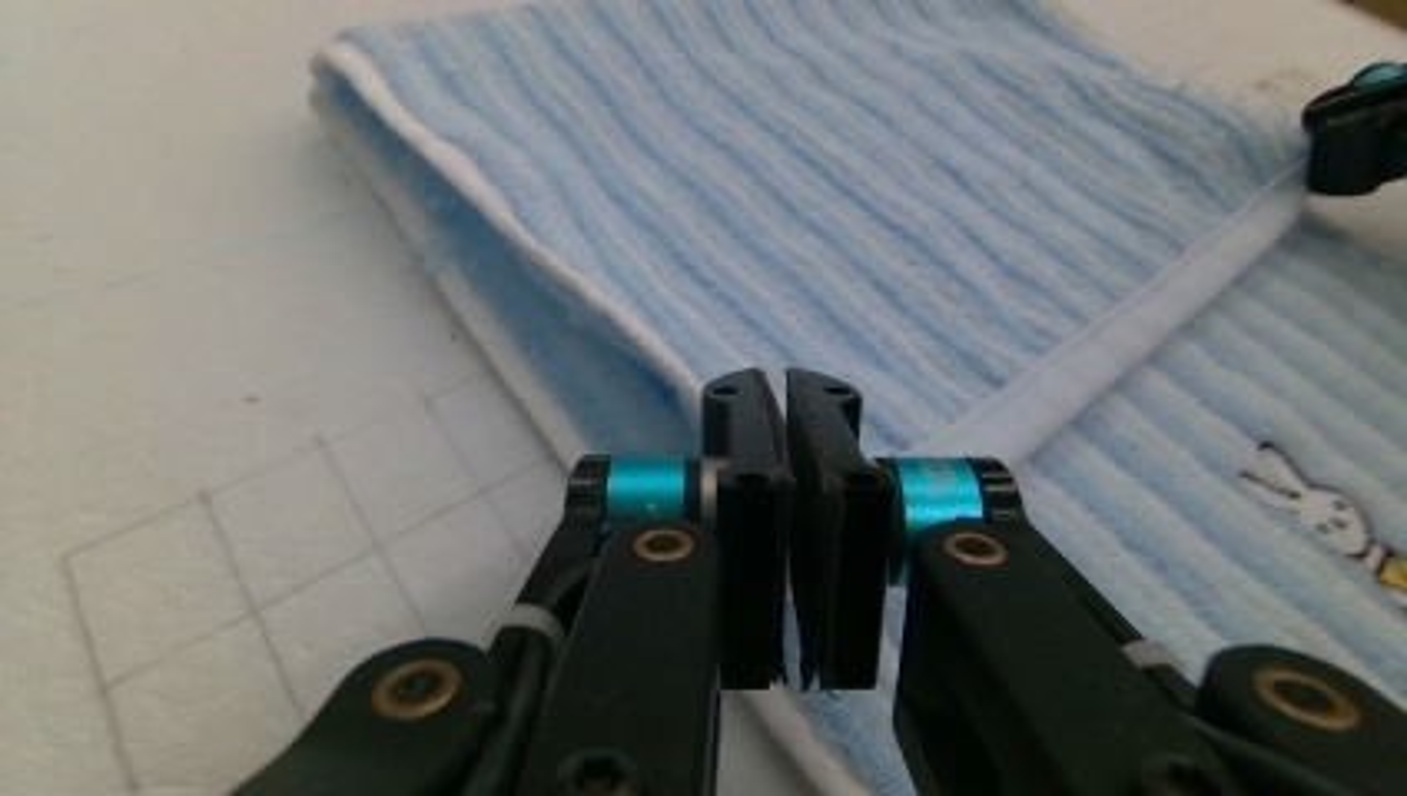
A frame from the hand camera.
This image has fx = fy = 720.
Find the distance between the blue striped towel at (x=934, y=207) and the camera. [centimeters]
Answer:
21.1
